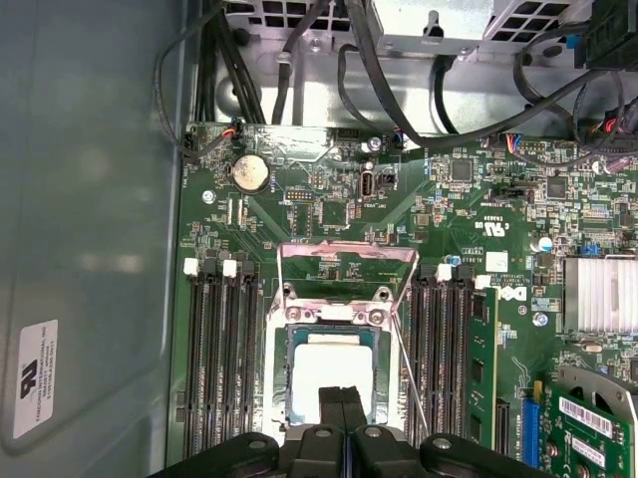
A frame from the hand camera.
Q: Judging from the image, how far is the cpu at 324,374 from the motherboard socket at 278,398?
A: roughly 1.2 inches
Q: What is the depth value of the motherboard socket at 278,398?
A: roughly 8.7 inches
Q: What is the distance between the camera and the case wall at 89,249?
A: roughly 5.4 inches
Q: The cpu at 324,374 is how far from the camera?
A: roughly 8.4 inches
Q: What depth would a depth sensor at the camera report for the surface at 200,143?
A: roughly 9.0 inches
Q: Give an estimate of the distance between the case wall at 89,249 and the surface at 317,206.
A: roughly 4.9 inches
